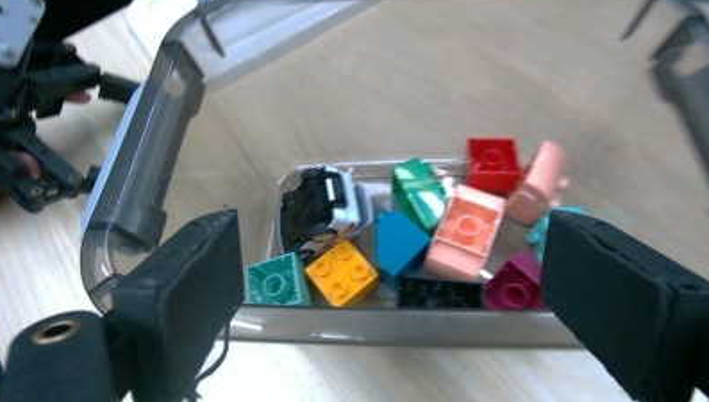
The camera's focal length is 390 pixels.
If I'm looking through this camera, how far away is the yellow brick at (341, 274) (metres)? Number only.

0.231

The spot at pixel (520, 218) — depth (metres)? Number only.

0.248

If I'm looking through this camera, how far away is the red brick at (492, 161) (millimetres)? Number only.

259

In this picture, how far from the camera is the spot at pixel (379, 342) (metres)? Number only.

0.111

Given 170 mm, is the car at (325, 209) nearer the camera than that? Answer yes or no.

No.

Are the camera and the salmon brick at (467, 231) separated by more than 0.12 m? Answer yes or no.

Yes.

